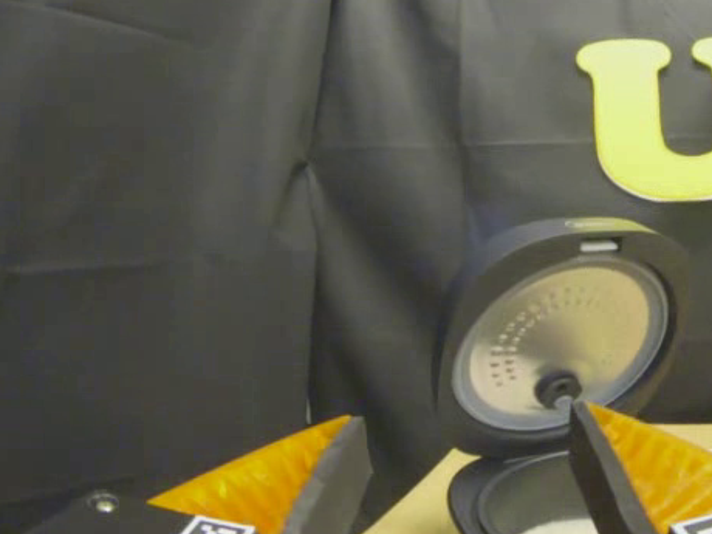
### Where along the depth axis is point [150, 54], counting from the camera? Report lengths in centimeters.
The camera is 68.0 centimeters from point [150, 54].

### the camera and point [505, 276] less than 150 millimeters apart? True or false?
False

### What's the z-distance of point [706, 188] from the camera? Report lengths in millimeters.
Estimated at 641 millimeters.

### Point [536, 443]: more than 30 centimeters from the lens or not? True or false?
True

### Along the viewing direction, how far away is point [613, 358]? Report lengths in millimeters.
408 millimeters, roughly.

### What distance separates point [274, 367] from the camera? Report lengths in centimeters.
92.3 centimeters, roughly.

